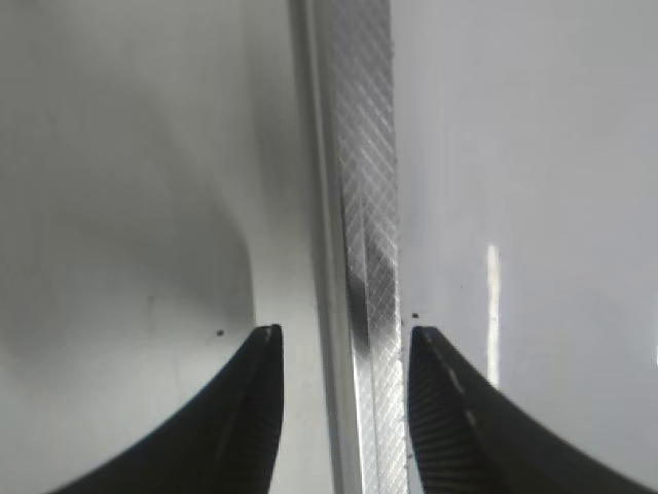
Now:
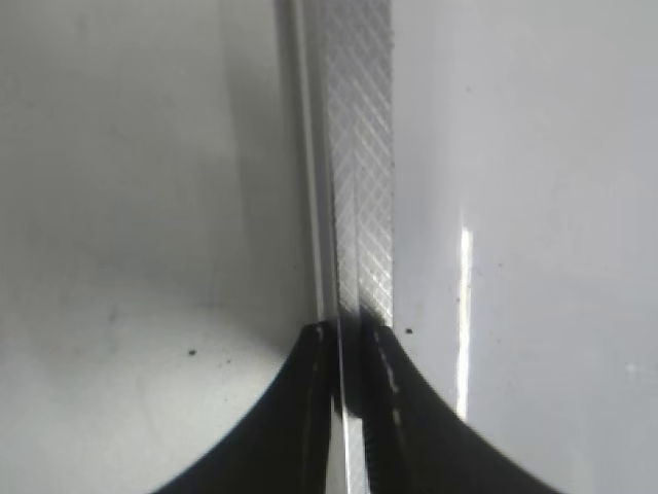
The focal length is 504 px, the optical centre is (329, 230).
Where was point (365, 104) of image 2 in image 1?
[370, 108]
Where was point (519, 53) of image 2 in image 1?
[509, 64]
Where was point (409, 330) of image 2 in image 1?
[415, 315]
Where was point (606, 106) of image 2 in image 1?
[593, 112]
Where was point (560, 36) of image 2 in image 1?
[547, 49]
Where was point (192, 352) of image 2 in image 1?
[220, 333]
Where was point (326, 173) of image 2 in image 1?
[336, 168]
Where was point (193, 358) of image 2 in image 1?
[221, 338]
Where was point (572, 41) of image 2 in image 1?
[557, 54]
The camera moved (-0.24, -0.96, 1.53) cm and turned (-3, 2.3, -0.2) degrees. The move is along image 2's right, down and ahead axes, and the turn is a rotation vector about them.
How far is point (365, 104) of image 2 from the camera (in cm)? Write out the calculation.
Same point in image 1: (370, 108)
Lens distortion: small
With the camera's turn undone = (370, 108) rotated by (3, -2.3, 0.2) degrees = (351, 80)
Disparity in y = 80 - 104 = -24 px
Pixels from centre = 80 - 230 = -150 px
Depth = (focal length × move down - pixels from centre × move ahead) / disparity = (504 × (-0.96) - (-150) × 1.53) / (-24) = (-483.84 - (-229.5)) / (-24) = -254.34 / (-24) = 10.6 cm
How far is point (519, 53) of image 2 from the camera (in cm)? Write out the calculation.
Same point in image 1: (509, 64)
Lens distortion: small
With the camera's turn undone = (509, 64) rotated by (3, -2.3, 0.2) degrees = (490, 37)
Disparity in x = 490 - 519 = -29 px
Pixels from centre = 490 - 329 = 161 px
Depth = (focal length × move right - pixels from centre × move ahead) / disparity = (504 × (-0.24) - 161 × 1.53) / (-29) = (-120.96 - 246.33) / (-29) = -367.29 / (-29) = 12.7 cm
